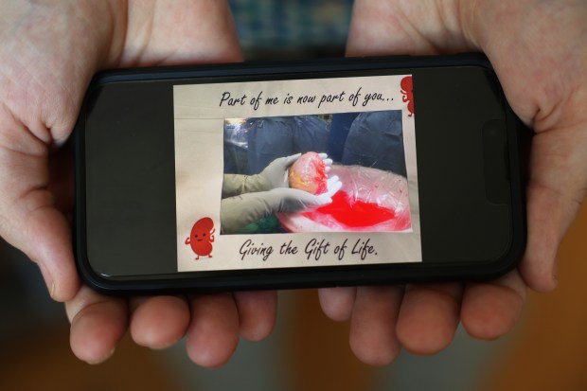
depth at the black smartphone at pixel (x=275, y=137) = 0.304 metres
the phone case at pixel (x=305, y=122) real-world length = 0.151 metres
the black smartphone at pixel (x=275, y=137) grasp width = 0.075 metres
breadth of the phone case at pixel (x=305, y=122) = 0.076 metres
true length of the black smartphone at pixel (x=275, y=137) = 0.151 metres
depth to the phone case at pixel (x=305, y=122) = 0.304 metres
